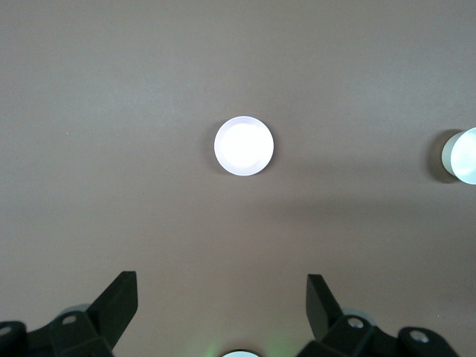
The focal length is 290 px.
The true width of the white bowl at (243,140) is 122 millimeters.
